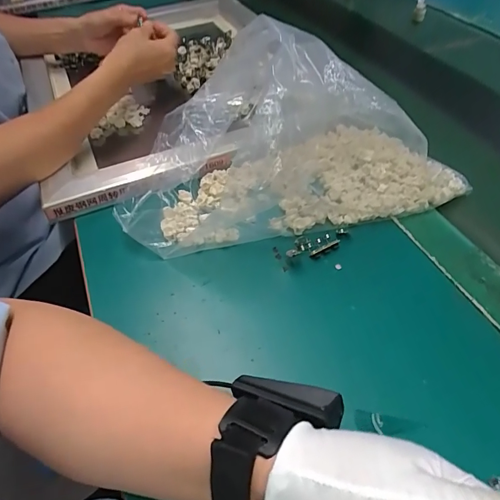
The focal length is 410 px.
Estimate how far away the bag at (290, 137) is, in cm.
41.0
